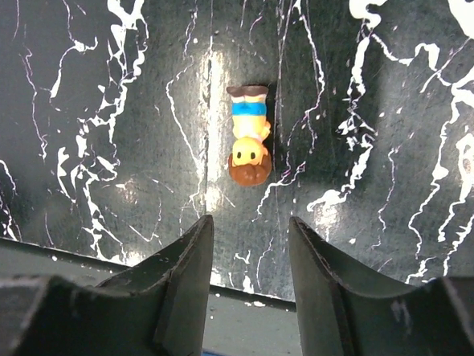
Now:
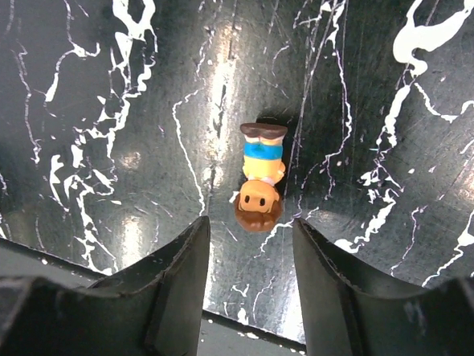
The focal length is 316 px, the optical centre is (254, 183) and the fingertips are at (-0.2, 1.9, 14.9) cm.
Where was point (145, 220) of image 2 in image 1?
[148, 199]
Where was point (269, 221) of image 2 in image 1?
[260, 172]
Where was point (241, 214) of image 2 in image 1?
[235, 170]
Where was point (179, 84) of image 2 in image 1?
[170, 64]
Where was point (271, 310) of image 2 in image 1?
[273, 274]
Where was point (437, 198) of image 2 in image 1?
[408, 137]
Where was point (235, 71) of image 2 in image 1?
[218, 46]
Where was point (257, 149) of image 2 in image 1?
[243, 108]
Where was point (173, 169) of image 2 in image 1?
[171, 144]
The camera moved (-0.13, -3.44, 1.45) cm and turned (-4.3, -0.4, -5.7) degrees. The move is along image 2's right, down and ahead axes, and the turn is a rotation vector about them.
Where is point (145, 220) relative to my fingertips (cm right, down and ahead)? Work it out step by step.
Match in image 1: (148, 199)
Lens distortion: small
Corrected for the turn = (148, 199) rotated by (4.3, 0.4, 5.7) degrees = (151, 165)
Disparity in y = 165 − 220 = -55 px
Pixels from centre = 165 − 183 = -18 px
Depth = (focal length × move down − pixels from centre × move ahead) / disparity = (316 × (-3.44) − (-18) × 1.45) / (-55) = (-1087.04 − (-26.1)) / (-55) = -1060.94 / (-55) = 19.3 cm
Right of the camera = (x − centre x) × depth / focal length = (145 − 254) × 19.3 / 316 = -6.7 cm
Down from the camera = (y − centre y) × depth / focal length = (220 − 183) × 19.3 / 316 = 2.3 cm
Offset = (right, down, depth) − fingertips = (-6.7, 2.3, 19.3) − (-0.2, 1.9, 14.9) = (-6.5, 0.4, 4.4) cm
Between the fingers? no
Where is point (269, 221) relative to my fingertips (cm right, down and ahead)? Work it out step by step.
Match in image 1: (260, 172)
Lens distortion: small
Corrected for the turn = (260, 172) rotated by (4.3, 0.4, 5.7) degrees = (264, 149)
Disparity in y = 149 − 221 = -72 px
Pixels from centre = 149 − 183 = -34 px
Depth = (focal length × move down − pixels from centre × move ahead) / disparity = (316 × (-3.44) − (-34) × 1.45) / (-72) = (-1087.04 − (-49.3)) / (-72) = -1037.74 / (-72) = 14.4 cm
Right of the camera = (x − centre x) × depth / focal length = (269 − 254) × 14.4 / 316 = 0.7 cm
Down from the camera = (y − centre y) × depth / focal length = (221 − 183) × 14.4 / 316 = 1.7 cm
Offset = (right, down, depth) − fingertips = (0.7, 1.7, 14.4) − (-0.2, 1.9, 14.9) = (0.9, -0.2, -0.5) cm
Between the fingers? yes
